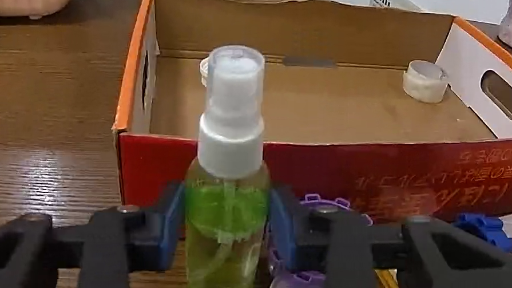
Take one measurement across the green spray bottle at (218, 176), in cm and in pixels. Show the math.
Real span: about 2.7 cm
Edge pixels: (186, 176), (269, 176)
Span in the image = 269 - 186 = 83 px
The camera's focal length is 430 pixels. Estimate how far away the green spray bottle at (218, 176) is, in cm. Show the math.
Distance from the camera = focal length * real span / span in the image = 430 * 2.7 / 83 = 14.0 cm
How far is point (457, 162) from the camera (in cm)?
20.8
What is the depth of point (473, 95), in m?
0.37
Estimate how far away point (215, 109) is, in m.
0.12
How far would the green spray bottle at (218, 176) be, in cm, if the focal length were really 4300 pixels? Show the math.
Distance from the camera = focal length * real span / span in the image = 4300 * 2.7 / 83 = 139.9 cm
